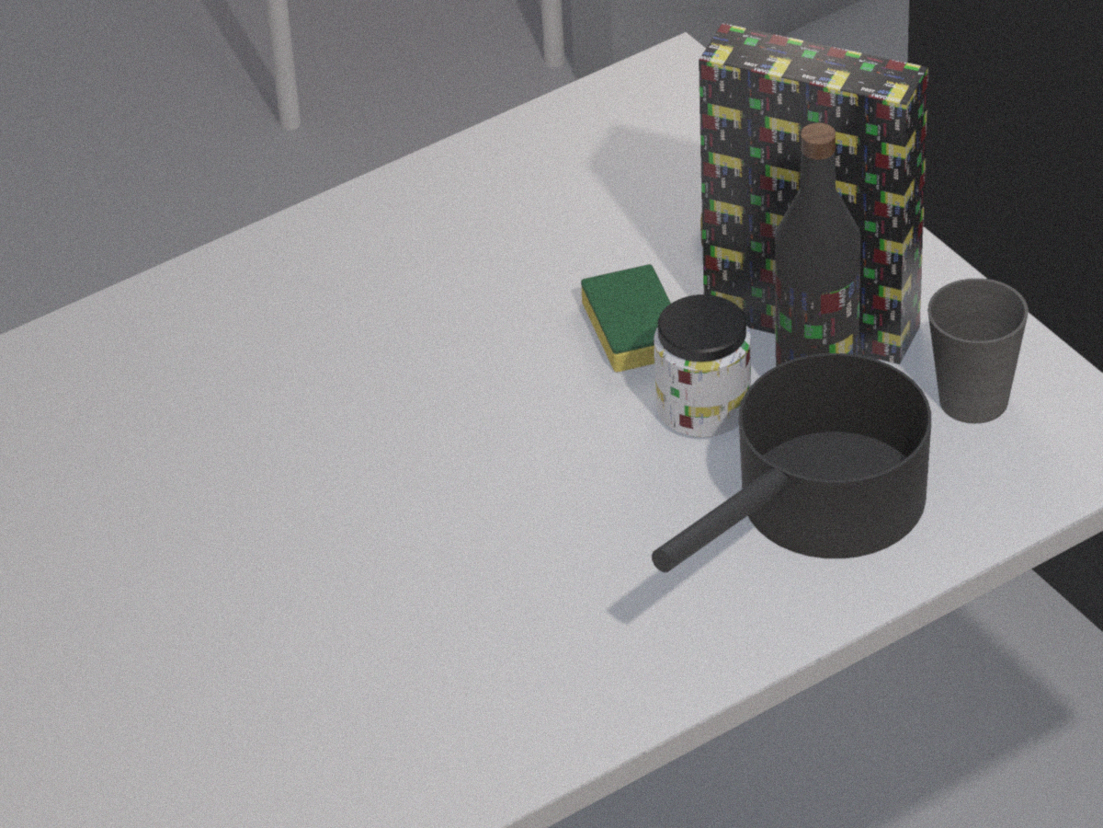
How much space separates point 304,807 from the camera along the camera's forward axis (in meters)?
3.056

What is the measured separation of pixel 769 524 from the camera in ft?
10.670

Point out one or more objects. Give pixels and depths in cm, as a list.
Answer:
- sponge (625, 314): 345.8 cm
- box (766, 165): 333.9 cm

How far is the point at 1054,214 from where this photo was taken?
155.60 inches

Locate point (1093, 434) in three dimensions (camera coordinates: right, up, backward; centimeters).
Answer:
(49.3, -1.9, -335.0)

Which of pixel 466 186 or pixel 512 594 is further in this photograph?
pixel 466 186

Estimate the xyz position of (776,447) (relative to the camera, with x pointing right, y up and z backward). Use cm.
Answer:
(20.5, -3.1, -335.0)

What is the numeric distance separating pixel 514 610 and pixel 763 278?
0.433 m

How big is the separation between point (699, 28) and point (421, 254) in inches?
59.18

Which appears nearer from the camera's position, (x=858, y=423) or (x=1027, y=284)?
(x=858, y=423)

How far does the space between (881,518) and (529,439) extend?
13.88 inches

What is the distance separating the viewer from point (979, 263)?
412.8 centimetres

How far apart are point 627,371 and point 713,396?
13.8 centimetres

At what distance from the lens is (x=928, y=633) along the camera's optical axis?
424.3 cm

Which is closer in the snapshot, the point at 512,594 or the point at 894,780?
the point at 512,594

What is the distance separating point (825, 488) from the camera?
3.186 m

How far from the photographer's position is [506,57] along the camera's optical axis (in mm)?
5101

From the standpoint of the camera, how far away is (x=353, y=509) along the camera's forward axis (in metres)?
3.320
